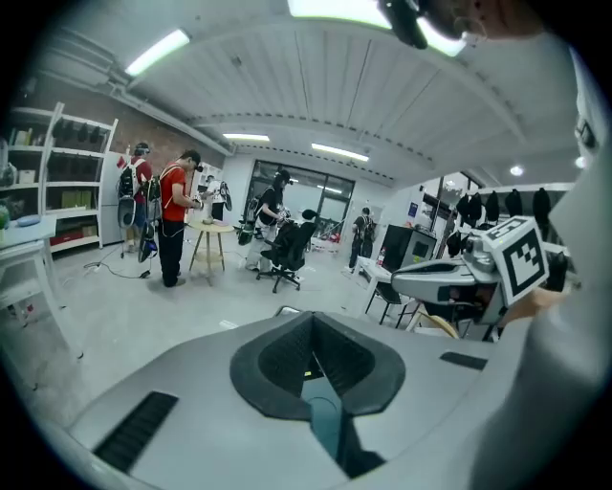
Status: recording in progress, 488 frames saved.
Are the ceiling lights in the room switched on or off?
The ceiling lights are switched on.
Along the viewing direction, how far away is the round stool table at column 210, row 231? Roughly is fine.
1.4 m
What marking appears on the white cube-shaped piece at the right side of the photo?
It bears a black-and-white square marker pattern resembling a fiducial tag.
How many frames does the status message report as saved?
488 frames
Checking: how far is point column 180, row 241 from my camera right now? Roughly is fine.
1.2 m
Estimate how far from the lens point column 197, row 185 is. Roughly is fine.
3.2 m
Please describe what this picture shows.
A wide-angle view from a gripper shows a bright workshop-like room with several people standing around, a small round wooden table, a black office chair, and white shelves along the left side.
